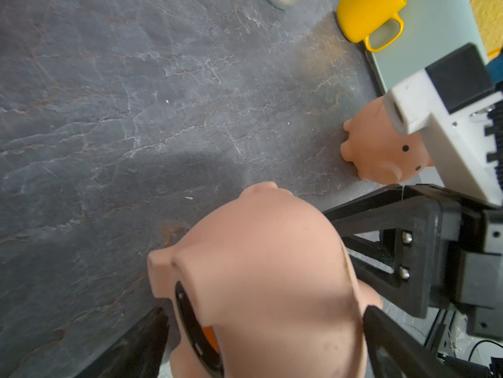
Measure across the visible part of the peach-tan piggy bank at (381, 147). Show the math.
Actual size ≈ 10.7 cm
Opposite edges: (356, 115), (407, 179)
Size in pixels = sqrt((407 - 356)^2 + (179 - 115)^2) = 82 px
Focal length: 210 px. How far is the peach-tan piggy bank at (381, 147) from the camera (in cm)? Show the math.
Depth = focal length * actual size / size in pixels = 210 * 10.7 / 82 = 27.4 cm
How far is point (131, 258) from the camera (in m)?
0.128
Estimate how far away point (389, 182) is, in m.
0.282
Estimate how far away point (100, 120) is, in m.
0.133
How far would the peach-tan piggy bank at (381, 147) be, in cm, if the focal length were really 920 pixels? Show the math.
Depth = focal length * actual size / size in pixels = 920 * 10.7 / 82 = 120.0 cm
